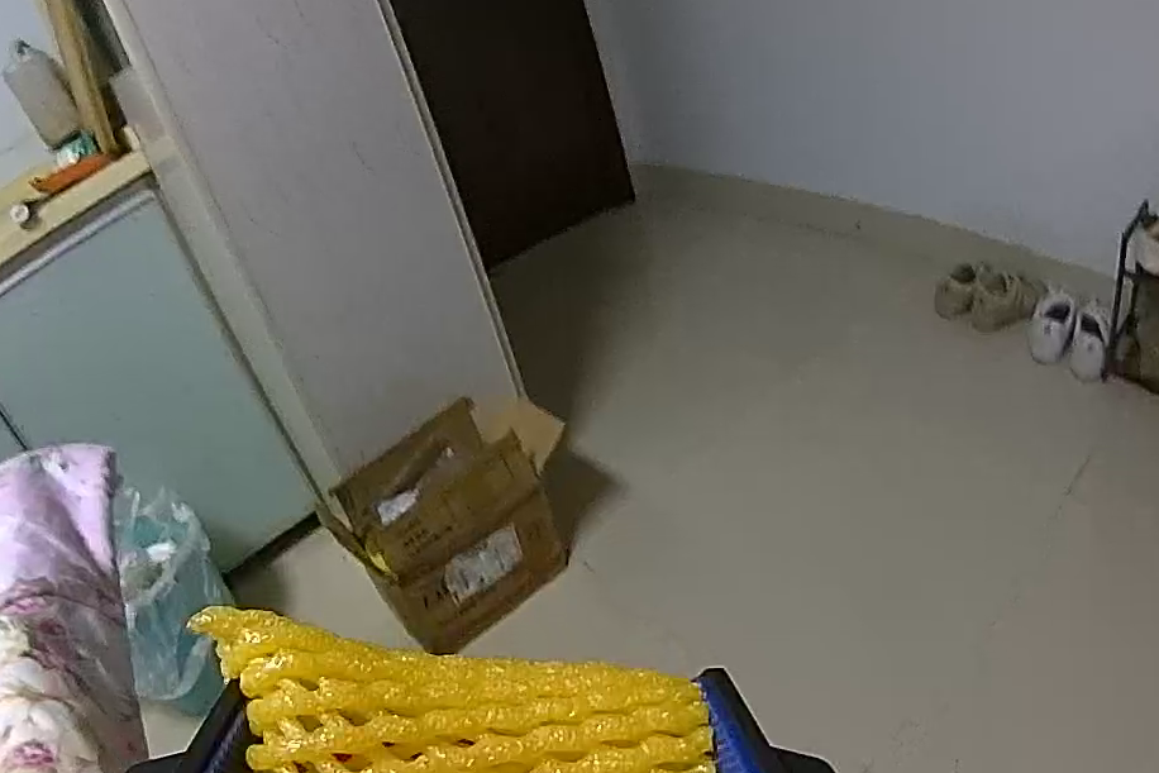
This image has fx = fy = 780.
If the rack seen at <1129, 285> were pushed sideways toward the image's middle, would it go right or left?
[1] left [2] right
1
If you faced the camera, which of your ears, left or right, would be nearer to the rack seen at <1129, 285>?
[1] left [2] right
1
